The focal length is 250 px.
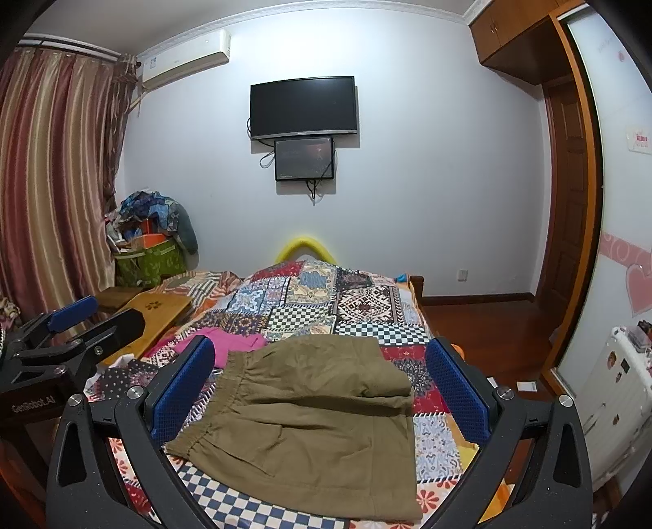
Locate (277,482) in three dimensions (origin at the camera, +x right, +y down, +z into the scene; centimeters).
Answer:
(-5.2, 26.4, 22.7)

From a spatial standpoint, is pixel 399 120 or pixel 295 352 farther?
pixel 399 120

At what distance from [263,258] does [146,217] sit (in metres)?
0.969

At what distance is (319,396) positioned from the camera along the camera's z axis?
16.12 inches

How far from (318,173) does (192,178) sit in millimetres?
988

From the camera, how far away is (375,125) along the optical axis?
146.9cm

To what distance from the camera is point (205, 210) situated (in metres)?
1.750

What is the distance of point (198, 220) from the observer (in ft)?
5.842

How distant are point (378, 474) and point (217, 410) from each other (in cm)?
28.7

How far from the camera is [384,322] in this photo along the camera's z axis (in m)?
0.683

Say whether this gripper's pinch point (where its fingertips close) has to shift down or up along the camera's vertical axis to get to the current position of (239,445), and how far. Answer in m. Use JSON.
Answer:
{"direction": "down", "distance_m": 0.210}

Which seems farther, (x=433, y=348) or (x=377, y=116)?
(x=377, y=116)

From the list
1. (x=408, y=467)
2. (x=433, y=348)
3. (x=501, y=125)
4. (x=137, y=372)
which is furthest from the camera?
(x=501, y=125)

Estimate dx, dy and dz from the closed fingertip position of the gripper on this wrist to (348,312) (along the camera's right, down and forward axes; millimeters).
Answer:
(86, 89, 613)

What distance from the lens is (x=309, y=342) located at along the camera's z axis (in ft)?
1.834

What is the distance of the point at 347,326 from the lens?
26.33 inches

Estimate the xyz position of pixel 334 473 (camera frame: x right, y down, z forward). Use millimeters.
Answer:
(20, 270, 252)

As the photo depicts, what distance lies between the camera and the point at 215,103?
147.1 cm

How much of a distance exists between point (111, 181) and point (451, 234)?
2837 millimetres

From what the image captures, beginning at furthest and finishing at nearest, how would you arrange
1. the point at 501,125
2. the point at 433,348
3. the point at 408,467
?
the point at 501,125 > the point at 408,467 > the point at 433,348

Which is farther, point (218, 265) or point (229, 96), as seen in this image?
point (218, 265)

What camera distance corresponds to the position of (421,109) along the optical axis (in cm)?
138.9

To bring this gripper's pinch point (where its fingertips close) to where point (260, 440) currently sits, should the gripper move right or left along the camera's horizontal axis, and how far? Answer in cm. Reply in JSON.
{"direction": "left", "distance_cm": 8.7}

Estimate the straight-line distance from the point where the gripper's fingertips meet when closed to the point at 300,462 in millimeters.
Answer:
260

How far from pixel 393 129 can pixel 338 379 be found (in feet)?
5.326

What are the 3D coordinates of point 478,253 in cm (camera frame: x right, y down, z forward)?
(125.4, -13.2, 170.2)

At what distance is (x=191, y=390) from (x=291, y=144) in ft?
5.463
